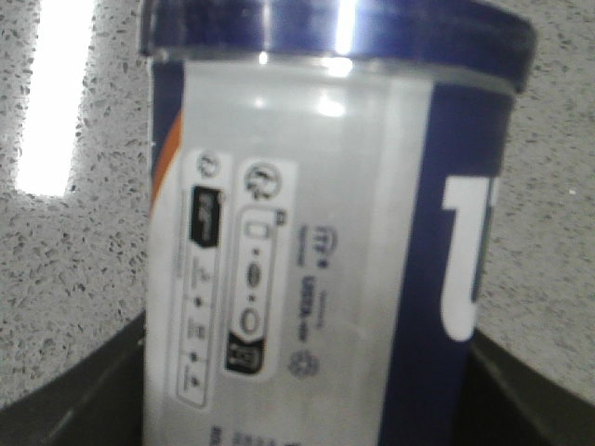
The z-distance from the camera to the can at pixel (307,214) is 7 centimeters.
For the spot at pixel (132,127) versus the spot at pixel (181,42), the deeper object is the spot at pixel (132,127).
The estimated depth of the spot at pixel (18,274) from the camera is 17 centimeters.
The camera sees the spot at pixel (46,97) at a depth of 17 centimeters.
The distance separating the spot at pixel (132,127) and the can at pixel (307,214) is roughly 13 centimeters.
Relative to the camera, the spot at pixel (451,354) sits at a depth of 8 centimeters.
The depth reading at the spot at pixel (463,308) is 8 centimeters.
